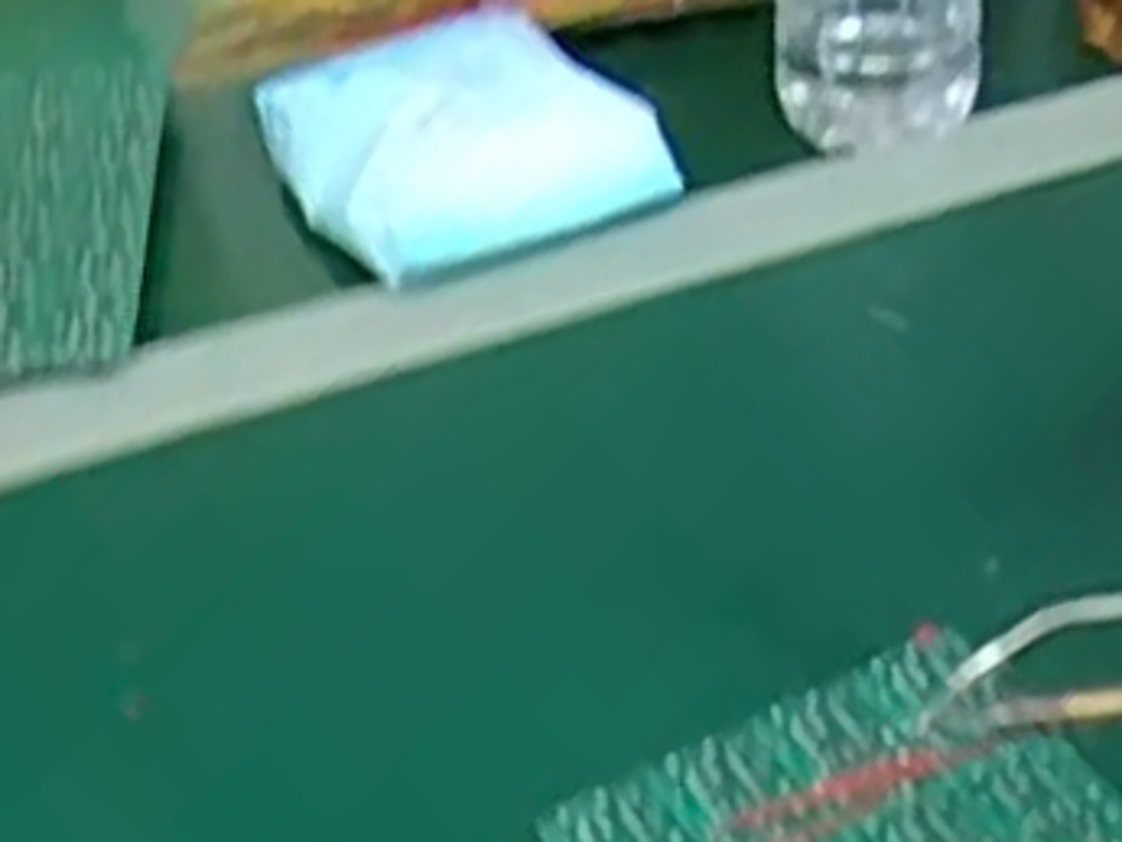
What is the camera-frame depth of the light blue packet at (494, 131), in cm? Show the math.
Edges: (298, 214), (646, 100)
Physical size parallel to the image plane ≈ 11.2 cm
Apparent size = √((646 − 298)² + (214 − 100)²) = 366 px
Focal length ≈ 2140 px
Distance = focal length × physical size / apparent size = 2140 × 11.2 / 366 = 65.5 cm
